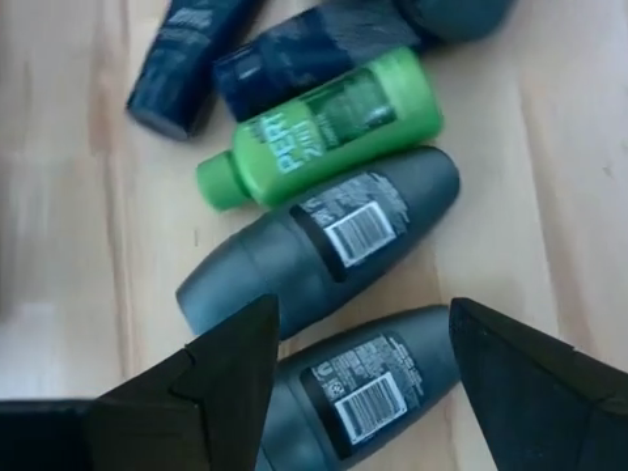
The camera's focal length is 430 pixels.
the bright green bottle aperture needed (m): 0.033
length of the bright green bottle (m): 0.096
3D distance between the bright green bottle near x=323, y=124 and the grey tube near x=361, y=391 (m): 0.095
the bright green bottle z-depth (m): 0.157
